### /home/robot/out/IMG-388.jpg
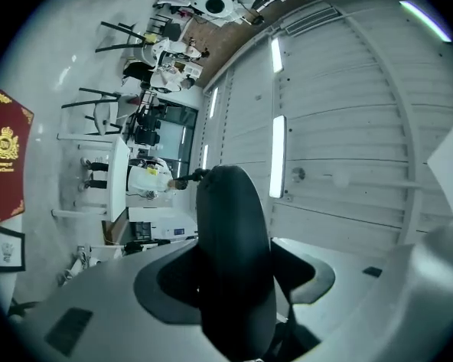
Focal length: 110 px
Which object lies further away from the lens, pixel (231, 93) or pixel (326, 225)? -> pixel (231, 93)
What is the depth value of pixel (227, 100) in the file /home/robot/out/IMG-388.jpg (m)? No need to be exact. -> 3.4 m
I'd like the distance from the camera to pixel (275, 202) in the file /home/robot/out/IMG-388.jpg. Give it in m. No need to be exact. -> 1.9 m
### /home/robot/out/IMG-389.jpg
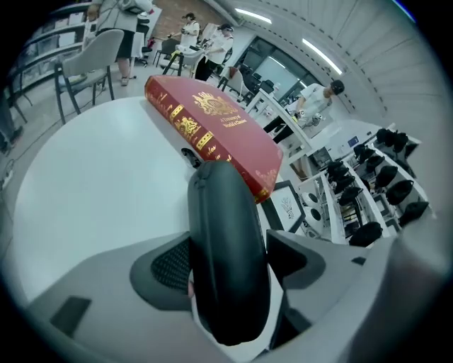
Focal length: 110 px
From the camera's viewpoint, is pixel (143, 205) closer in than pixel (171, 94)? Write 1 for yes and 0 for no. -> 1
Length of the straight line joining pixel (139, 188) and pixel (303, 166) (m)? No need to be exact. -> 3.4 m
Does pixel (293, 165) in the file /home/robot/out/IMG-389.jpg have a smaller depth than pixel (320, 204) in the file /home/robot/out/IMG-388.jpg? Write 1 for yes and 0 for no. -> 0
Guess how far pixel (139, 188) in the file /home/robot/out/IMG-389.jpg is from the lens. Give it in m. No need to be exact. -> 0.1 m
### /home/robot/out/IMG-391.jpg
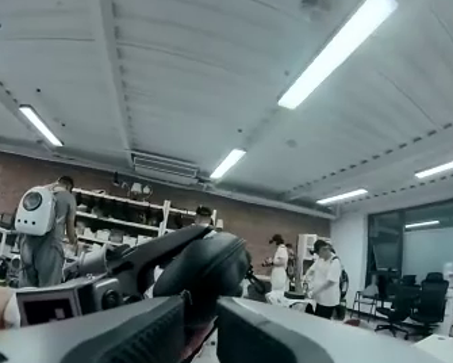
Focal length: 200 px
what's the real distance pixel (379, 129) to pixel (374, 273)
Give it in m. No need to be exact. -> 3.9 m
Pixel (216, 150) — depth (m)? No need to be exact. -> 3.6 m
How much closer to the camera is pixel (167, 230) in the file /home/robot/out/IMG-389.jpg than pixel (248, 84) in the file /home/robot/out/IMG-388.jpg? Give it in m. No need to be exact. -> 2.6 m
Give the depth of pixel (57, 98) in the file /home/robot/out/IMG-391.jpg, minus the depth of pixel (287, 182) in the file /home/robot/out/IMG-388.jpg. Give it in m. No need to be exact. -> 0.6 m
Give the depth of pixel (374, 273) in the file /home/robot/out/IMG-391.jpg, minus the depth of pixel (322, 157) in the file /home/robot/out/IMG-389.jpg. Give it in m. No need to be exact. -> 0.9 m
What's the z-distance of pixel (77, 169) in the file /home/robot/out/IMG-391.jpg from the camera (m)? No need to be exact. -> 3.9 m
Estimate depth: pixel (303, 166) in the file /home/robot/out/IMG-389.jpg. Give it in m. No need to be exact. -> 2.7 m
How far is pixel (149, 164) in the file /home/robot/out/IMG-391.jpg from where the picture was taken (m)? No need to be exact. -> 3.9 m
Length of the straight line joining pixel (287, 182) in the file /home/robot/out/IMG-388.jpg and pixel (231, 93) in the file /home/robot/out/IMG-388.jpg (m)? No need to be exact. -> 3.5 m
